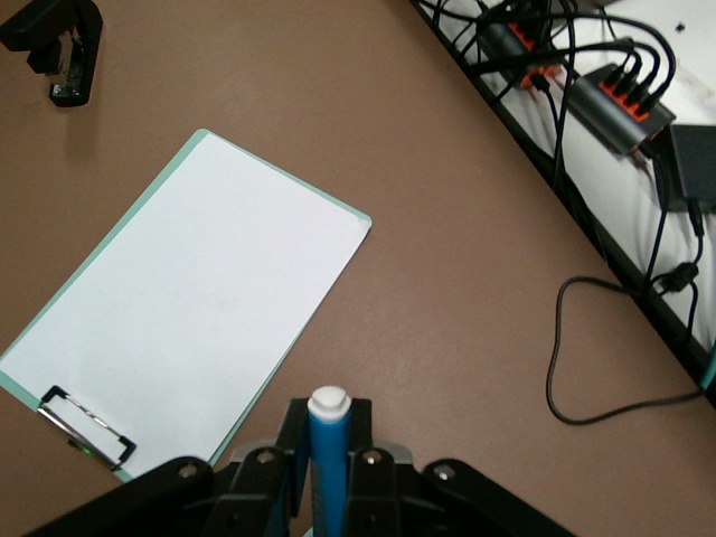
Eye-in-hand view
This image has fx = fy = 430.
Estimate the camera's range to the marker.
14.5 cm
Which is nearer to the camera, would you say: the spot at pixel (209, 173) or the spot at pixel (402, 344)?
the spot at pixel (402, 344)
